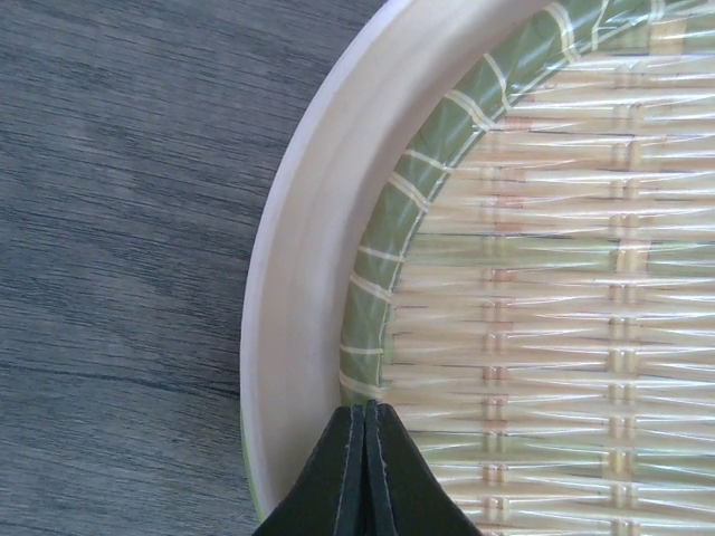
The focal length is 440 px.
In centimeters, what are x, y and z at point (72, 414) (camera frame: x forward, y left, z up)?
(10.4, 7.0, -3.4)

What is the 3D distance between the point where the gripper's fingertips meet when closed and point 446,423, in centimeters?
1.9

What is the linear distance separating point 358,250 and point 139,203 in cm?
5.9

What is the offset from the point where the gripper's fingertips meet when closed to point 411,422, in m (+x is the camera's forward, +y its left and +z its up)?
(0.003, -0.011, 0.001)

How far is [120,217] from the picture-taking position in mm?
109

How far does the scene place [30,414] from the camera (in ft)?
0.336

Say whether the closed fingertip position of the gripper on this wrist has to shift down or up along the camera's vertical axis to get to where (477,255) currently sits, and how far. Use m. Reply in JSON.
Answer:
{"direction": "up", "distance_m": 0.038}

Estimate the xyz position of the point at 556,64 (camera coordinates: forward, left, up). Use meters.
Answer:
(0.091, -0.041, 0.044)

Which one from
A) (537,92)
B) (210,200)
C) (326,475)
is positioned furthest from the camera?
(210,200)

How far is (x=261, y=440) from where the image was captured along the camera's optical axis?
8.9 centimetres

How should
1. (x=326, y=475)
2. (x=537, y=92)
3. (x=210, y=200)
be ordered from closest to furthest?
(x=326, y=475) < (x=537, y=92) < (x=210, y=200)

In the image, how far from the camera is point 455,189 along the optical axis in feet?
0.309

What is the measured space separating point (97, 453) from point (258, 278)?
0.062m

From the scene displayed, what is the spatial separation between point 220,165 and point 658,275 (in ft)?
0.354

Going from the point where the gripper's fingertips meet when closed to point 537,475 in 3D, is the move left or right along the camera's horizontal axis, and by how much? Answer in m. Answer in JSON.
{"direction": "right", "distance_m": 0.039}

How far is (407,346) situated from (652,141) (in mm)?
69

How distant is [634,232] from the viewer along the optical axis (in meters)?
0.095

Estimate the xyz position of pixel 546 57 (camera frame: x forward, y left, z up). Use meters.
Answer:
(0.091, -0.039, 0.045)

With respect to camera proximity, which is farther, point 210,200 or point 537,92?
point 210,200

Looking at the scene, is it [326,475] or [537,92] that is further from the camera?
[537,92]

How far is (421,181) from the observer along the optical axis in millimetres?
94

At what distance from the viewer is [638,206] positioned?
0.094 m

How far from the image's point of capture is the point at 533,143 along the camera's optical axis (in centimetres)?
9.4

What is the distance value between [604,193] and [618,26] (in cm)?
3.5

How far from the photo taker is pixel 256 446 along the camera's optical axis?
89 millimetres

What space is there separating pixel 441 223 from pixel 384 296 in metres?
0.020

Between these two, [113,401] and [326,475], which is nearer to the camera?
[326,475]
